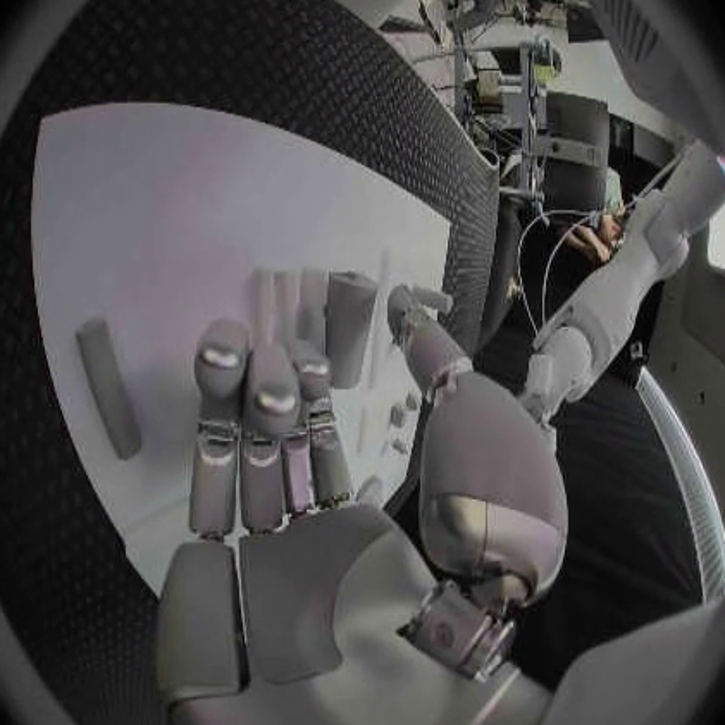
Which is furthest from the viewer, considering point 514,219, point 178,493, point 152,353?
point 514,219

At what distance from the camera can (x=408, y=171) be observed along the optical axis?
0.201 metres

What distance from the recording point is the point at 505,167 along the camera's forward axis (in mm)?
1245

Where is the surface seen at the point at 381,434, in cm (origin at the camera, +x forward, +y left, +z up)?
(28.9, -2.5, -7.4)

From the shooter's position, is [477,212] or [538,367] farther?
[477,212]

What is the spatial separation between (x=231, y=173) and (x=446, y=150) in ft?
0.941

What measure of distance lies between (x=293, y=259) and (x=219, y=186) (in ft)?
0.183

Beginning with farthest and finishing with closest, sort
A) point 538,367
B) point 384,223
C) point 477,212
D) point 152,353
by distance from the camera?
point 477,212 > point 538,367 > point 384,223 > point 152,353

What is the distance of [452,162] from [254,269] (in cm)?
30.7

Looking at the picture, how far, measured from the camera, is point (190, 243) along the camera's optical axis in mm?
85

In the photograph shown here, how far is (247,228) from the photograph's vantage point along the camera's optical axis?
10.5 cm

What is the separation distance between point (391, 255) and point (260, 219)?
0.130m

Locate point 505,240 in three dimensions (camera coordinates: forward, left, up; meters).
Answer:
(1.114, -0.817, 0.563)

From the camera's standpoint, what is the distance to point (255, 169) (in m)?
0.099

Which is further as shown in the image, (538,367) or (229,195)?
(538,367)

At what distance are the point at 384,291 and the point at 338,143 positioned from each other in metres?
0.111

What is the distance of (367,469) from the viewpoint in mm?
286

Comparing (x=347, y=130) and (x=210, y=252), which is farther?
(x=347, y=130)

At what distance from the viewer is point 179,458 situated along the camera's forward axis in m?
0.102

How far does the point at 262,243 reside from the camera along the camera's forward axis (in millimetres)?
115

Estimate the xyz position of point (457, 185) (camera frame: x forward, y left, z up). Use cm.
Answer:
(29.9, -14.5, 21.7)

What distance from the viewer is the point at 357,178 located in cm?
15.4

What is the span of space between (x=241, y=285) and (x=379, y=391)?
0.576 ft
